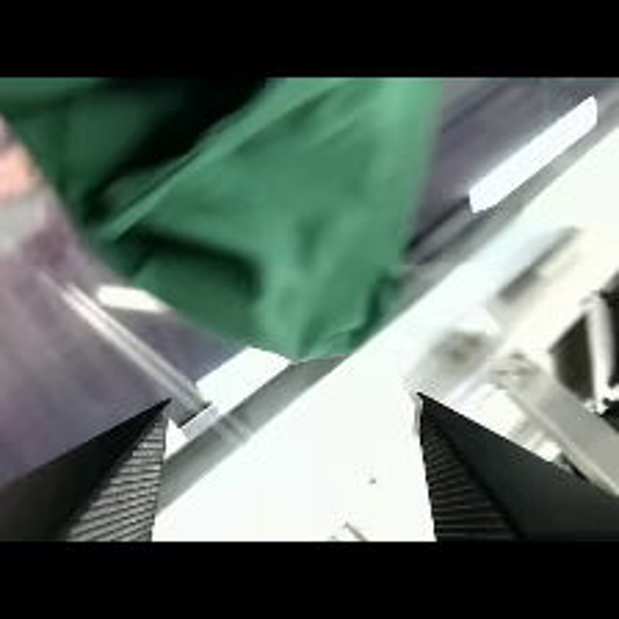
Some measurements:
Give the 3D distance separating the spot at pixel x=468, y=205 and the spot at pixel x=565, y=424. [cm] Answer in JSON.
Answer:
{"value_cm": 16.5}
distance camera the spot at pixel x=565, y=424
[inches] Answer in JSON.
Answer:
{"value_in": 17.7}
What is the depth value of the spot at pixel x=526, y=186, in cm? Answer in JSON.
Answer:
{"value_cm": 50.6}
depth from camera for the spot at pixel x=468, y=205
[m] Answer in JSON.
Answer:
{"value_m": 0.475}
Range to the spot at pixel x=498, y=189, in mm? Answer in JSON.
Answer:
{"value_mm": 490}
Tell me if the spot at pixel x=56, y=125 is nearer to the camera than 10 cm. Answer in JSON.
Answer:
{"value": false}
